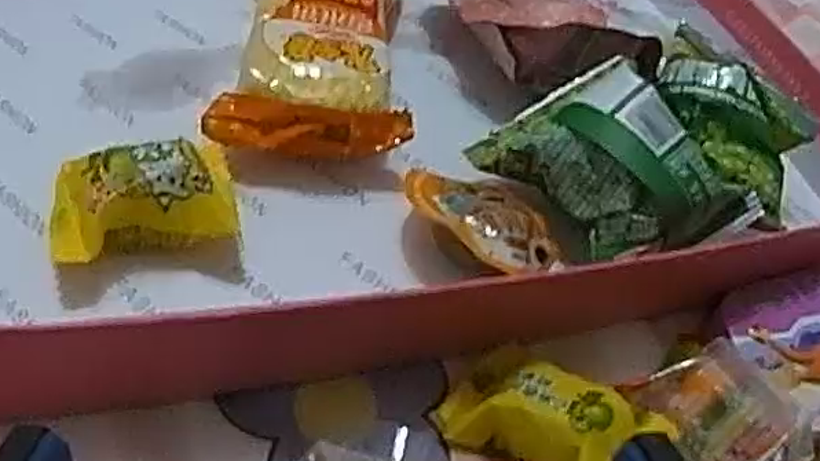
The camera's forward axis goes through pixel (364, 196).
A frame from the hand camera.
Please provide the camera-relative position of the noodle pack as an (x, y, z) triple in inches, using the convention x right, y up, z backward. (-0.2, 1.5, -8.4)
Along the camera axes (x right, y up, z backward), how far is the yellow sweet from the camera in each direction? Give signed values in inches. (-1.6, 0.2, -7.0)
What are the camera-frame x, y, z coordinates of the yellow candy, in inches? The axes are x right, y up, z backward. (1.7, -1.4, -6.5)
